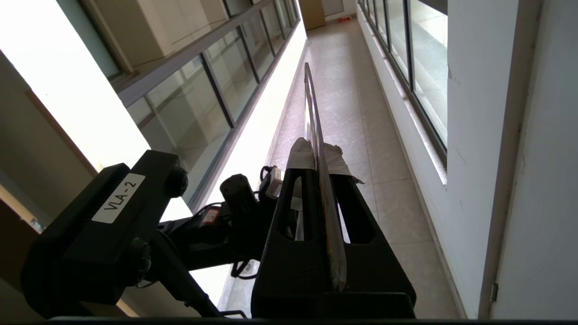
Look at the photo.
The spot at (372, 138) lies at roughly 2.75 m from the camera.
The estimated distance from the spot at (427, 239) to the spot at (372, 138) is 1.22 m.
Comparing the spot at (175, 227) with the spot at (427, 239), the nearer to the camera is the spot at (175, 227).
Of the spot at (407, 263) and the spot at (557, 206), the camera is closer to the spot at (557, 206).
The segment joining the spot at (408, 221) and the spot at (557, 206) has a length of 1.42 m.
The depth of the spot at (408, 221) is 1.89 m.
